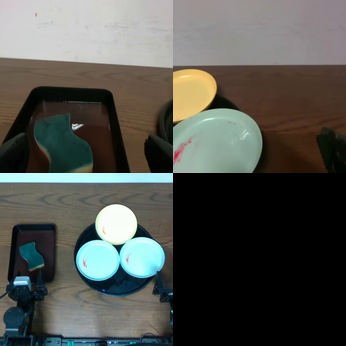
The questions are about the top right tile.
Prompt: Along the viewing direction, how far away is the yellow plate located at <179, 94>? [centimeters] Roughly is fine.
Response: ~38 centimeters

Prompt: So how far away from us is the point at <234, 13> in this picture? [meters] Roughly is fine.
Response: ~0.51 meters

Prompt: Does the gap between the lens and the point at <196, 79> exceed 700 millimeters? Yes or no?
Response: no

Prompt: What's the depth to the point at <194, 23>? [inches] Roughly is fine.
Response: ~20 inches

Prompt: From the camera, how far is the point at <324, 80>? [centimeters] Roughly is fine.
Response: ~53 centimeters

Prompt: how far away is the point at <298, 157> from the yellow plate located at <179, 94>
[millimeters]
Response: ~311 millimeters

